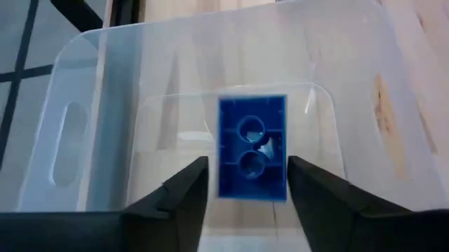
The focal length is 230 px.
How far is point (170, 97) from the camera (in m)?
0.209
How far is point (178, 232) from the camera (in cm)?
6.2
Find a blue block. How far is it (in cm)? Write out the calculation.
Pixel: (252, 148)
Edges: (252, 96), (252, 199)
Size in pixels = 199 - 96 = 103 px
True size ~ 5.0 cm
Depth = focal length * true size / size in pixels = 230 * 5.0 / 103 = 11.2 cm
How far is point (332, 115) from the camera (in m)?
0.181
